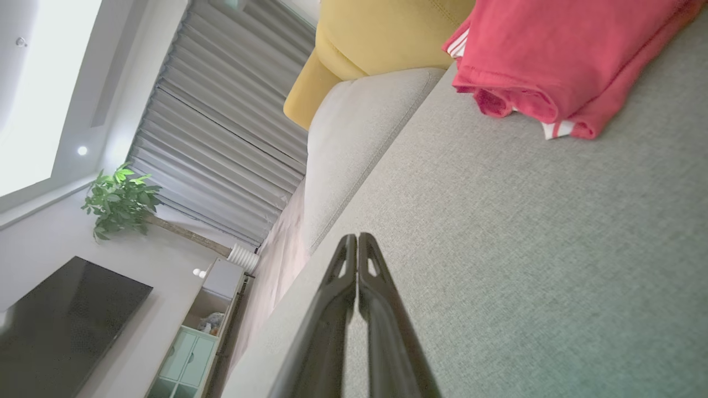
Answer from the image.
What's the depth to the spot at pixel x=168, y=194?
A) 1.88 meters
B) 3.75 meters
B) 3.75 meters
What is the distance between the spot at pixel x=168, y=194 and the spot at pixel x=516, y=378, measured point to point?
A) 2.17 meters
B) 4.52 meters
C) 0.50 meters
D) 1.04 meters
B) 4.52 meters
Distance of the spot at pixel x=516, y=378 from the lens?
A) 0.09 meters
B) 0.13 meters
B) 0.13 meters
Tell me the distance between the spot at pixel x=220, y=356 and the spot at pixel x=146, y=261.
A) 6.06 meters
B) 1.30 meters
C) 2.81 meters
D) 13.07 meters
B) 1.30 meters
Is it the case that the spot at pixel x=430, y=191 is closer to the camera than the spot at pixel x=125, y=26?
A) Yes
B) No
A) Yes
